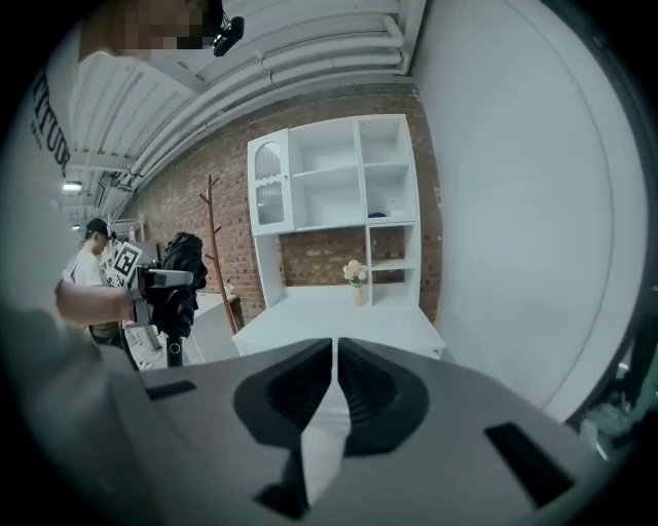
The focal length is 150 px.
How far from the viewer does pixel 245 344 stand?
671mm

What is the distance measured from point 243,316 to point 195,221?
3.874 ft

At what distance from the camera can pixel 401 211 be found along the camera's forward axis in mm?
811

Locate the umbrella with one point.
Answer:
(182, 268)

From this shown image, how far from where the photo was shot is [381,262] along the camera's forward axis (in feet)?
3.315

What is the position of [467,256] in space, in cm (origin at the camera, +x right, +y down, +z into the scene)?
(80.3, -3.8, 76.8)

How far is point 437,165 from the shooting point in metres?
0.936

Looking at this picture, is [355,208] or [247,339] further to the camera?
[355,208]

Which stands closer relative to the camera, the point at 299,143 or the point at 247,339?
the point at 247,339

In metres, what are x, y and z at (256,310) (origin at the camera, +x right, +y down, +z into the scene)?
(-0.768, 0.479, 1.411)

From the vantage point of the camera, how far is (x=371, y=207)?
1.002 metres

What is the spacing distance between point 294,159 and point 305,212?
353mm

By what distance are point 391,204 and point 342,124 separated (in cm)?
57.2

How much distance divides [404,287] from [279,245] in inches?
40.47

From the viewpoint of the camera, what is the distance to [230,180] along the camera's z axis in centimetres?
120.1

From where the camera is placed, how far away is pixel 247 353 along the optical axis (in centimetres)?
68.6

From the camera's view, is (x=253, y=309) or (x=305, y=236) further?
(x=253, y=309)

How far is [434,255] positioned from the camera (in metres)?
1.083
